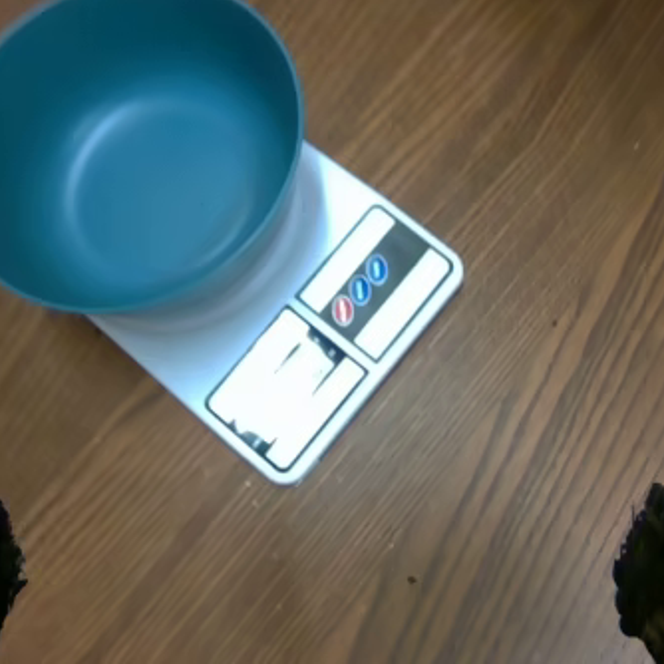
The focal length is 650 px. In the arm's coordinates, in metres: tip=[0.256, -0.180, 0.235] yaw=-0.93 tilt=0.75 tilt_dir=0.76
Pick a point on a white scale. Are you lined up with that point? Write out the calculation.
White scale: at (273, 354)
Going straight down, the gripper lands at: (378, 510)
Gap right in the picture ≈ -0.053 m
Gap up in the picture ≈ 0.077 m
Picture right, in the arm's axes = (cos(yaw), sin(yaw)) = (cos(-0.93), sin(-0.93)) = (0.598, -0.802)
Picture up, in the arm's axes = (-sin(yaw), cos(yaw)) = (0.802, 0.598)
Move = gap right × picture right + gap up × picture up = -0.053 × (0.598, -0.802) + 0.077 × (0.802, 0.598) = (0.030, 0.089) m
New position = tip + move = (0.256, -0.180) + (0.030, 0.089) = (0.286, -0.091) m
Length of the move = √(0.030² + 0.089²) = 0.094 m
Lined up (within 0.02 m)? 0.094 ≥ 0.02, so no
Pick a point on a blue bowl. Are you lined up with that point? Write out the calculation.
Blue bowl: at (122, 144)
Going straight down, the gripper lands at: (378, 510)
Gap right in the picture ≈ -0.137 m
Gap up in the picture ≈ 0.192 m
Picture right, in the arm's axes = (cos(yaw), sin(yaw)) = (cos(-0.93), sin(-0.93)) = (0.598, -0.802)
Picture up, in the arm's axes = (-sin(yaw), cos(yaw)) = (0.802, 0.598)
Move = gap right × picture right + gap up × picture up = -0.137 × (0.598, -0.802) + 0.192 × (0.802, 0.598) = (0.072, 0.225) m
New position = tip + move = (0.256, -0.180) + (0.072, 0.225) = (0.328, 0.045) m
Length of the move = √(0.072² + 0.225²) = 0.236 m
Lined up (within 0.02 m)? 0.236 ≥ 0.02, so no
